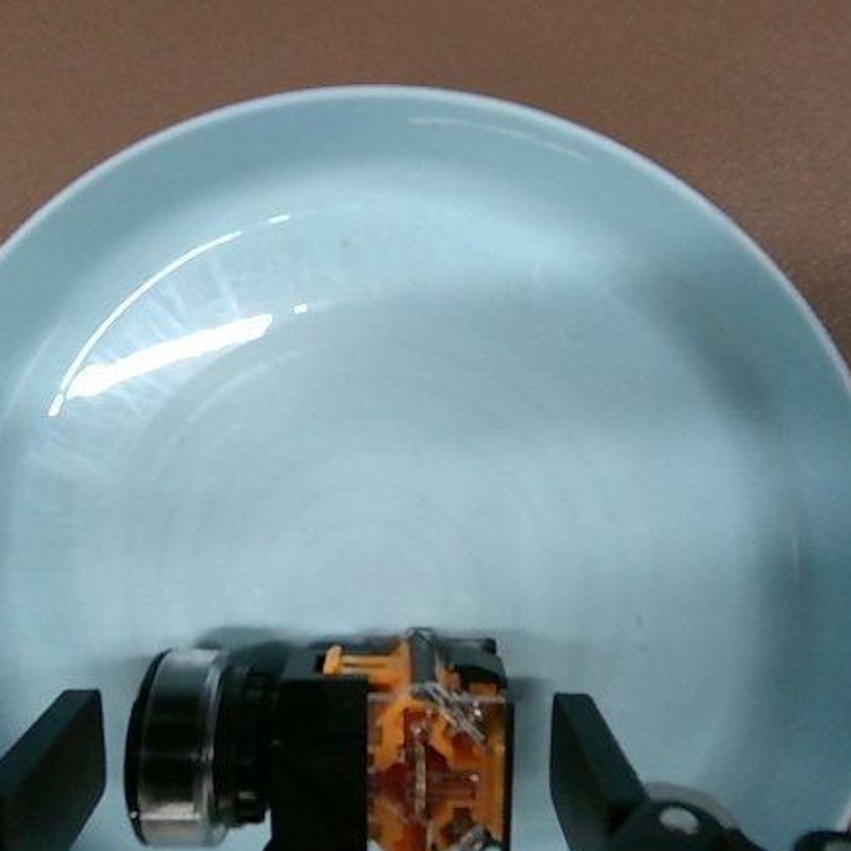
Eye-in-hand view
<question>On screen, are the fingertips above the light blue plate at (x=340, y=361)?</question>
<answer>No.</answer>
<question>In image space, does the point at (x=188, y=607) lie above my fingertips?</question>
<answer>Yes.</answer>
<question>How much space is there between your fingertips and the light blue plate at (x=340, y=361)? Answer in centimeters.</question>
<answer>8.1 cm in a straight line.</answer>
